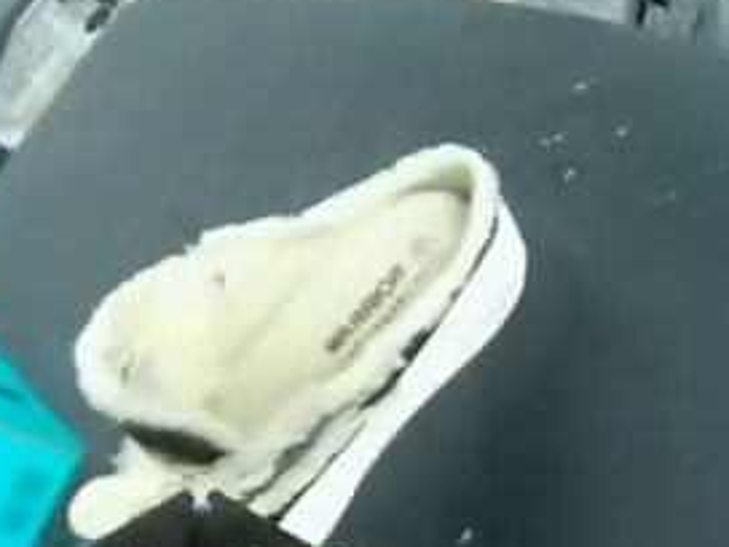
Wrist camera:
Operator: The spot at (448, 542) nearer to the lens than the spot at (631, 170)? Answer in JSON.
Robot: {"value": true}
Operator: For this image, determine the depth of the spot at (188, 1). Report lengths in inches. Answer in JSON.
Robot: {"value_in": 21.1}
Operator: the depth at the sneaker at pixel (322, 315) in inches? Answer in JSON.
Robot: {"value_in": 9.4}
